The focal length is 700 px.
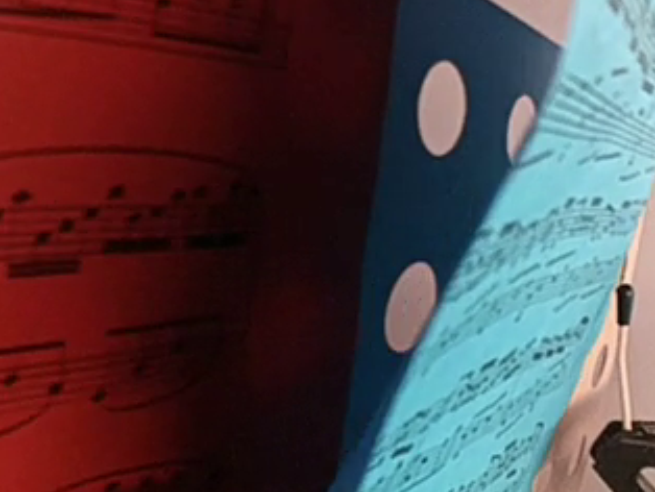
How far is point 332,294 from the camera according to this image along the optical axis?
12.1 cm

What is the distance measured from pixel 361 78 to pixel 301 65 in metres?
0.015

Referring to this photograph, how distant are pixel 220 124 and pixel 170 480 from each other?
0.054 m

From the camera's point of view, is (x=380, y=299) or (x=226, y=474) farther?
(x=380, y=299)

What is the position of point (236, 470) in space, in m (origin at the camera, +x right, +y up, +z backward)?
(-0.015, -0.038, -0.113)

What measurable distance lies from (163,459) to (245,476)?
0.067 feet

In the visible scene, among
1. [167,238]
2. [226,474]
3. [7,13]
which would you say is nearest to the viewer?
[7,13]

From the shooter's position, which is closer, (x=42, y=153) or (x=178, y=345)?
(x=42, y=153)

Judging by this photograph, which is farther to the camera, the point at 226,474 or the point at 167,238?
the point at 226,474

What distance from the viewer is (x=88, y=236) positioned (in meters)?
0.080

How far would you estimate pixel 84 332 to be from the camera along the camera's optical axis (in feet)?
0.272

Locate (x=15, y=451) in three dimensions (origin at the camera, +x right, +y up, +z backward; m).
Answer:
(-0.038, -0.026, -0.079)

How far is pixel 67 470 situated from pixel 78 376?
1.4 centimetres

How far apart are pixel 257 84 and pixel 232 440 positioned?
5.7cm

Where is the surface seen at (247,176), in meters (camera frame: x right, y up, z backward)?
(-0.011, 0.010, -0.097)

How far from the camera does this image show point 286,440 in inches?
4.79

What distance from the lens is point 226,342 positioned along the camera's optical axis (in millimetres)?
103

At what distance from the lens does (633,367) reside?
63.7 cm

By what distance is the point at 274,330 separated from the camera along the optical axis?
111mm

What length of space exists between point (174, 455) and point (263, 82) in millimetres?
56

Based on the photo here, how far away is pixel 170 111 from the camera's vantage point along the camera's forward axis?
3.31 inches

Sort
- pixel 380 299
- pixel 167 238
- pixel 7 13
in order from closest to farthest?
pixel 7 13 → pixel 167 238 → pixel 380 299

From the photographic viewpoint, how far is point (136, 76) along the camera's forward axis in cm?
7.9
